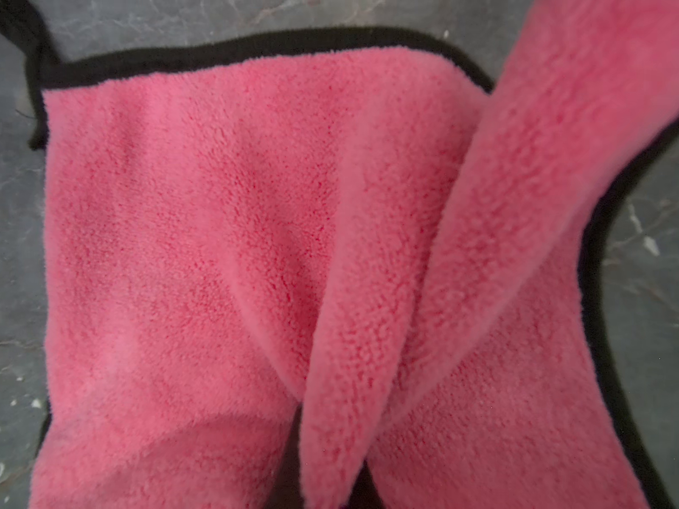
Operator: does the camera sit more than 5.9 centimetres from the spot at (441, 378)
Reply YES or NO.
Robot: YES
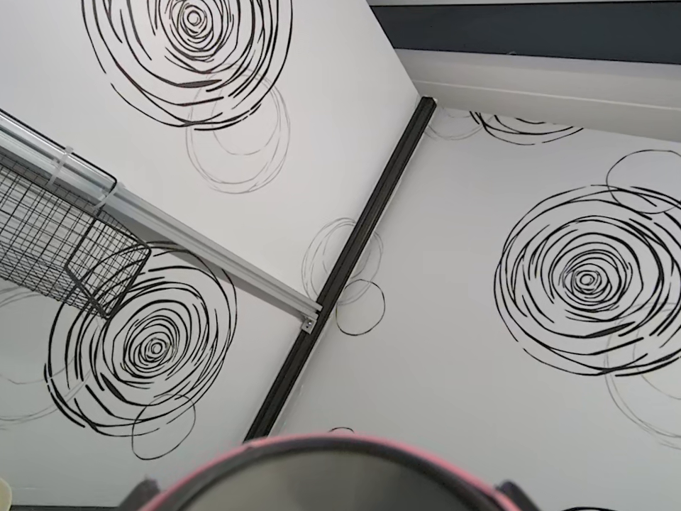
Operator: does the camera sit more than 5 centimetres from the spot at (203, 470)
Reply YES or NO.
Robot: YES
